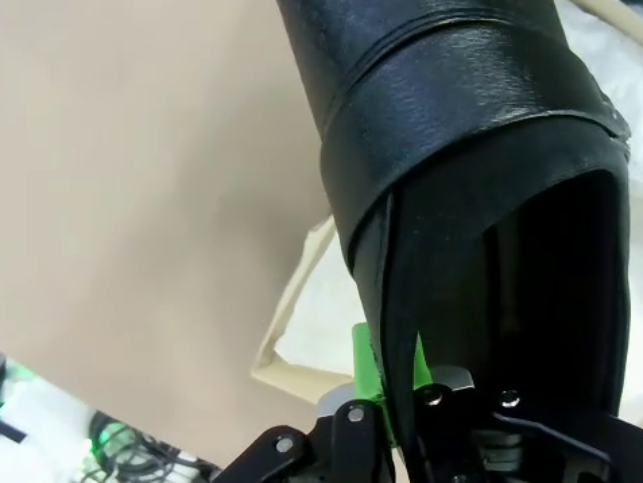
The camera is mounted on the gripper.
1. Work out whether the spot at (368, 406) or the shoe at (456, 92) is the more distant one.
the spot at (368, 406)
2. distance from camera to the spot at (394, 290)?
9.5 cm
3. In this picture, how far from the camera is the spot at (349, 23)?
10.2 cm
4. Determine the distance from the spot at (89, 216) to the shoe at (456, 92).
45.3 cm
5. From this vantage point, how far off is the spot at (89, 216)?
45.7 cm
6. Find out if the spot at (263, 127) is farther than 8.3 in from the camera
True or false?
true
